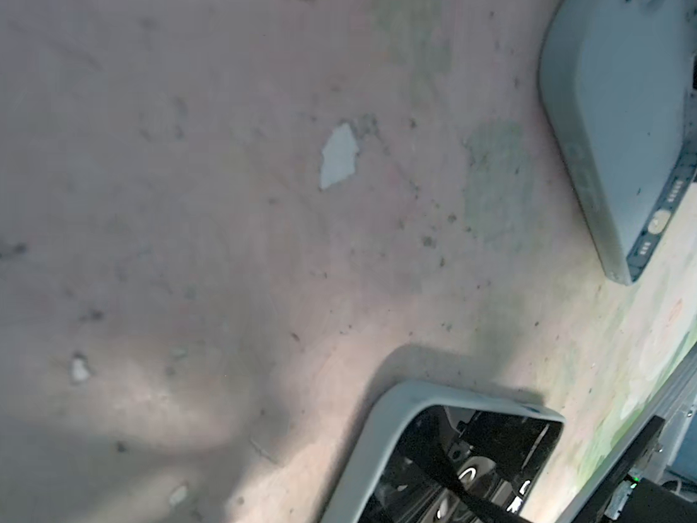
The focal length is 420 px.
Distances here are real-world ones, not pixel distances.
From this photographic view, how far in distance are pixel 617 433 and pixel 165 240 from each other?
1.367 feet

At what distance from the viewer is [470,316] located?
0.142 meters

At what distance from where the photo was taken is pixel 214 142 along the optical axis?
2.78 inches

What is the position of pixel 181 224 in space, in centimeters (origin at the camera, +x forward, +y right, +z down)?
(7.0, -2.8, -0.5)

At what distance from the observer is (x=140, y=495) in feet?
0.245

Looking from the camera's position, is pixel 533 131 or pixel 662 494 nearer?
pixel 533 131

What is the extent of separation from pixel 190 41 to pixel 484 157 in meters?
0.084

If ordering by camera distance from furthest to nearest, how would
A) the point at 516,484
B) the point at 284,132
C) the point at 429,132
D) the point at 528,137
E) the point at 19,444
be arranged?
1. the point at 516,484
2. the point at 528,137
3. the point at 429,132
4. the point at 284,132
5. the point at 19,444

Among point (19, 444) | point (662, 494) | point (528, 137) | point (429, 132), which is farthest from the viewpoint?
point (662, 494)

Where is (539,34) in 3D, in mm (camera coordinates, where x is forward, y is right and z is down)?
(125, 49, -54)

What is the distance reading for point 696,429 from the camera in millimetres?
655

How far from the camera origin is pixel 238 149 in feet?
0.242

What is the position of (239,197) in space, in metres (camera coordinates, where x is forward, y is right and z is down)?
(0.076, -0.020, -0.010)

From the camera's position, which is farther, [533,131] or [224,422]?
[533,131]

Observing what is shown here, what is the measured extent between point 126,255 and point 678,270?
1.211 feet

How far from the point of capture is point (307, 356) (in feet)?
0.315

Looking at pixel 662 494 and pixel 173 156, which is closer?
pixel 173 156

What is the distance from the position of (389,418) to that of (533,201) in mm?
83

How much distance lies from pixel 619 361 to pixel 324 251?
282 millimetres

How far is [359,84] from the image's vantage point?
0.088 metres

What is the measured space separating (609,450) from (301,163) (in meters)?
0.405

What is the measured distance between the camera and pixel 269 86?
0.075 metres

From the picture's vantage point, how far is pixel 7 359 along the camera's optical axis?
0.184ft
